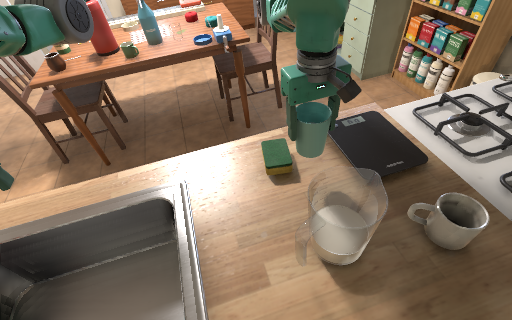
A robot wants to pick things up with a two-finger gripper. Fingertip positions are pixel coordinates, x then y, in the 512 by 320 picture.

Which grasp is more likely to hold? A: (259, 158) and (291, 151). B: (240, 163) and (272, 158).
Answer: A

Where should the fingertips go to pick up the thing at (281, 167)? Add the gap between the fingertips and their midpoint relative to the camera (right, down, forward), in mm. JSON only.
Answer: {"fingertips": [[260, 161], [293, 156]], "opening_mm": 85, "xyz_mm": [52, -2, 681]}

